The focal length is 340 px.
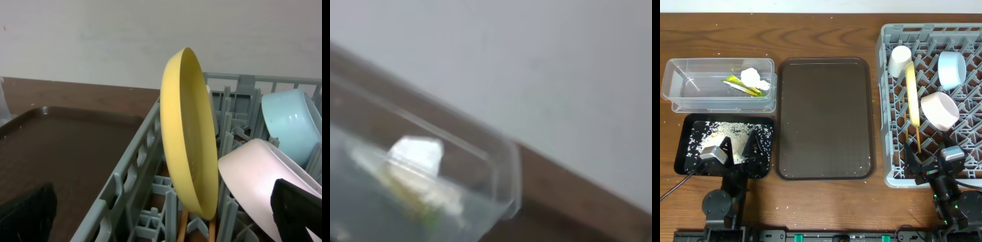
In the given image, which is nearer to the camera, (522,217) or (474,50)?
(522,217)

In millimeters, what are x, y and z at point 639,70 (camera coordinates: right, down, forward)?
(257, -88, 577)

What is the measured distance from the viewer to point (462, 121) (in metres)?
0.597

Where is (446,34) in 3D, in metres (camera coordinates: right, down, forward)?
(-0.074, -0.143, 0.578)

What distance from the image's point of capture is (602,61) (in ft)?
1.891

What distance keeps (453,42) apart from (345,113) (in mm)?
266

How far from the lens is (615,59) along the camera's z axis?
573mm

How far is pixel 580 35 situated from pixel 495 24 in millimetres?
142

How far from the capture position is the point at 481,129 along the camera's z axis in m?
0.603

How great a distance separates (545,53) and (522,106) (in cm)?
10.2

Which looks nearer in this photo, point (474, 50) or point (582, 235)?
point (582, 235)

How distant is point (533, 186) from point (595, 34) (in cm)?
27.1

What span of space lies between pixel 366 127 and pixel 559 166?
39.4cm

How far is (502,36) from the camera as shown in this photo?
0.573 metres

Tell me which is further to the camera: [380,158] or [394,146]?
[394,146]

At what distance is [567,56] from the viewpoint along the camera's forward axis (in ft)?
1.893

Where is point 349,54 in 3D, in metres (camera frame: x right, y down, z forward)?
(-0.241, -0.112, 0.590)

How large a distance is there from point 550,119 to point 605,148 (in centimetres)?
12.4

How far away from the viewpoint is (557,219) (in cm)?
47.9

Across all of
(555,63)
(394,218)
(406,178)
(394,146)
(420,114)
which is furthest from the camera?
(555,63)

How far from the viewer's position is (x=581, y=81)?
1.941 feet

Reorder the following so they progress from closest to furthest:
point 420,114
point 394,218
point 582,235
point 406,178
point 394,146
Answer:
point 394,218 → point 406,178 → point 394,146 → point 582,235 → point 420,114

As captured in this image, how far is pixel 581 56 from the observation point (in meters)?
0.576
